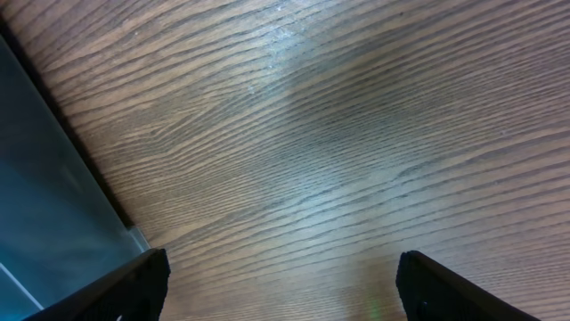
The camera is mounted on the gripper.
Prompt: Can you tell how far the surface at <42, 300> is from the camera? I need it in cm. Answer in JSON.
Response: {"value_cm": 18.7}

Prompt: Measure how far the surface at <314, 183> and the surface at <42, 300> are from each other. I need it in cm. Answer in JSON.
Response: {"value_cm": 20.0}

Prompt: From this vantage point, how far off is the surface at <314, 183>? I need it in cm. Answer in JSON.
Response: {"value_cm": 22.5}

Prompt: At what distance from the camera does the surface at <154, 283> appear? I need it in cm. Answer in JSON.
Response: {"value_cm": 8.6}

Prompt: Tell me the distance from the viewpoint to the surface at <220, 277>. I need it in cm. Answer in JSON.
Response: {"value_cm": 29.3}

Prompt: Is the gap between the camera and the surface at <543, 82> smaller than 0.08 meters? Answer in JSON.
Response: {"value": false}

